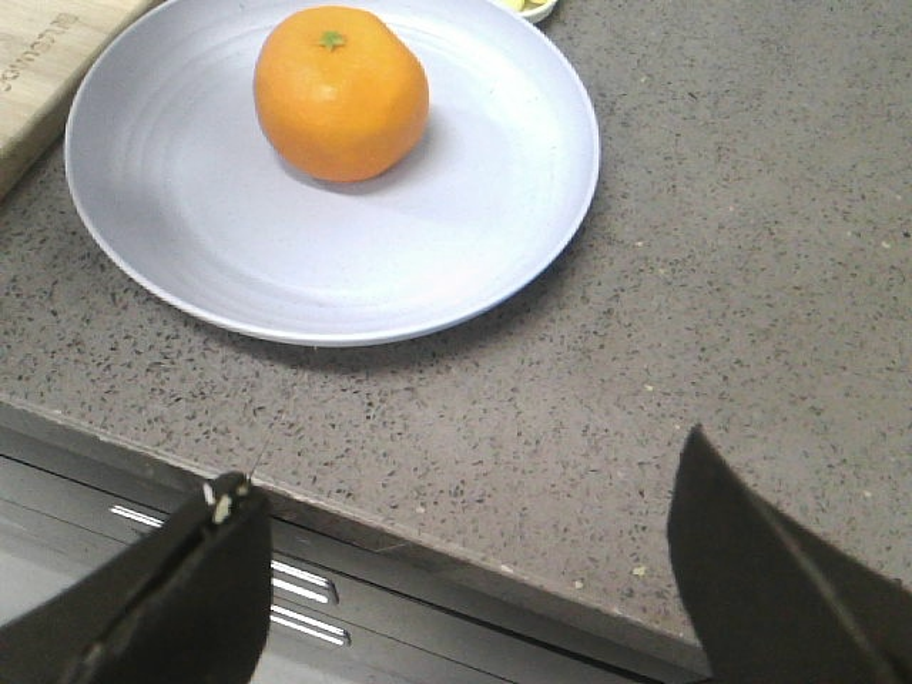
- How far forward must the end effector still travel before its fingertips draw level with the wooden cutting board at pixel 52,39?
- 267 millimeters
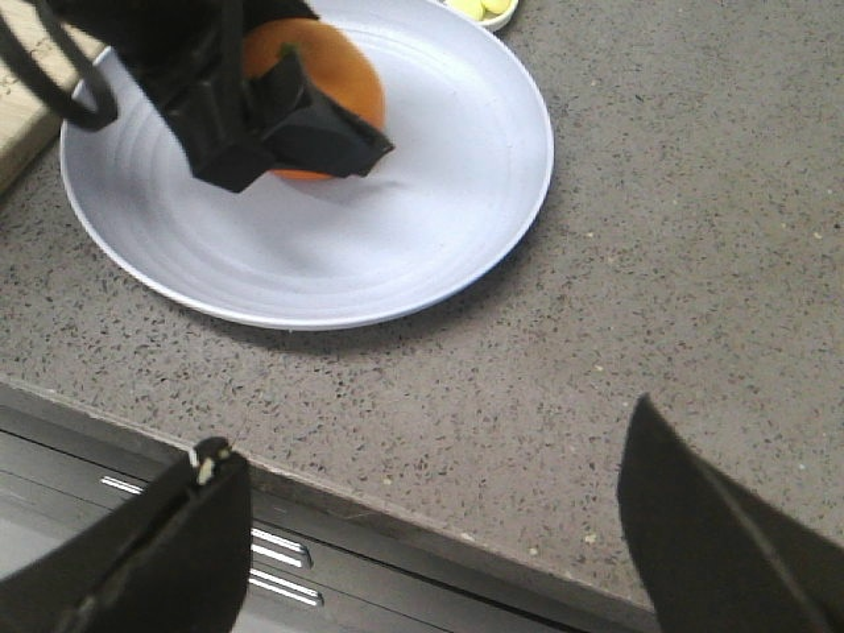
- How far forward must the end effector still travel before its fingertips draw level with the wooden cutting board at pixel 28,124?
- 226 millimeters
